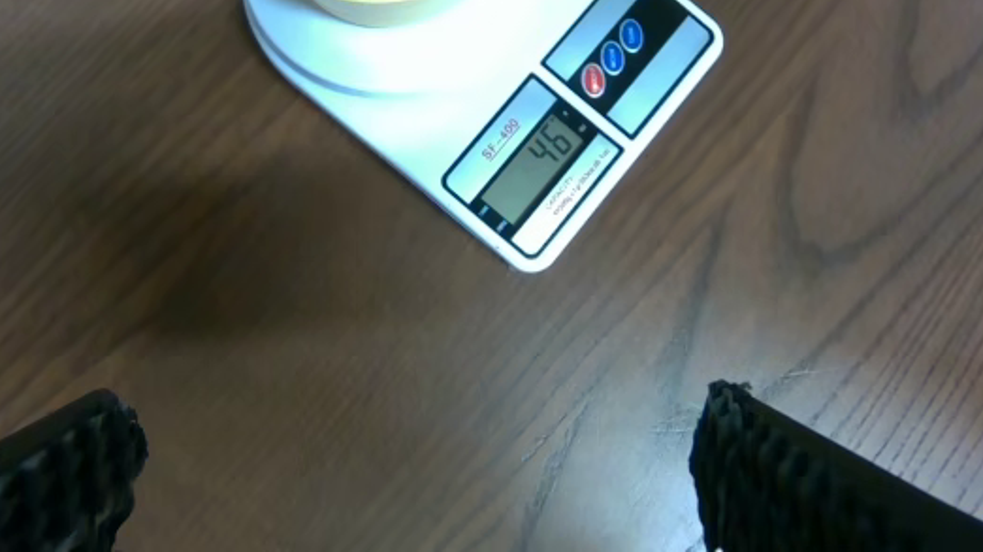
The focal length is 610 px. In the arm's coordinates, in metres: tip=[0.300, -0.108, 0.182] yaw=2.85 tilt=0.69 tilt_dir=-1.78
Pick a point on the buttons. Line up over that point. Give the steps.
Buttons: at (614, 59)
Spot straight below the gripper: (442, 382)
Offset right in the picture ≈ 0.080 m
Offset up in the picture ≈ 0.147 m
Picture right, in the arm's axes = (cos(yaw), sin(yaw)) = (cos(2.85), sin(2.85)) = (-0.958, 0.287)
Picture up, in the arm's axes = (-sin(yaw), cos(yaw)) = (-0.287, -0.958)
Move = offset right * picture right + offset up * picture up = 0.080 * (-0.958, 0.287) + 0.147 * (-0.287, -0.958) = (-0.119, -0.118) m
Target = tip + move = (0.300, -0.108) + (-0.119, -0.118) = (0.181, -0.226) m
Length of the move = sqrt((-0.119)^2 + (-0.118)^2) = 0.168 m
Lined up already (within 0.02 m)? 0.168 >= 0.02, so no
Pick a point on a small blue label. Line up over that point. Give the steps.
Small blue label: at (509, 119)
Spot straight below the gripper: (442, 382)
Offset right in the picture ≈ 0.030 m
Offset up in the picture ≈ 0.116 m
Picture right, in the arm's axes = (cos(yaw), sin(yaw)) = (cos(2.85), sin(2.85)) = (-0.958, 0.287)
Picture up, in the arm's axes = (-sin(yaw), cos(yaw)) = (-0.287, -0.958)
Move = offset right * picture right + offset up * picture up = 0.030 * (-0.958, 0.287) + 0.116 * (-0.287, -0.958) = (-0.062, -0.103) m
Target = tip + move = (0.300, -0.108) + (-0.062, -0.103) = (0.238, -0.211) m
Length of the move = sqrt((-0.062)^2 + (-0.103)^2) = 0.120 m
Lined up already (within 0.02 m)? 0.120 >= 0.02, so no
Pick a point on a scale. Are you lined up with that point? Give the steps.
Scale: at (435, 87)
Spot straight below the gripper: (442, 382)
Offset right in the picture ≈ -0.003 m
Offset up in the picture ≈ 0.128 m
Picture right, in the arm's axes = (cos(yaw), sin(yaw)) = (cos(2.85), sin(2.85)) = (-0.958, 0.287)
Picture up, in the arm's axes = (-sin(yaw), cos(yaw)) = (-0.287, -0.958)
Move = offset right * picture right + offset up * picture up = -0.003 * (-0.958, 0.287) + 0.128 * (-0.287, -0.958) = (-0.034, -0.123) m
Target = tip + move = (0.300, -0.108) + (-0.034, -0.123) = (0.266, -0.231) m
Length of the move = sqrt((-0.034)^2 + (-0.123)^2) = 0.128 m
Lined up (within 0.02 m)? 0.128 >= 0.02, so no
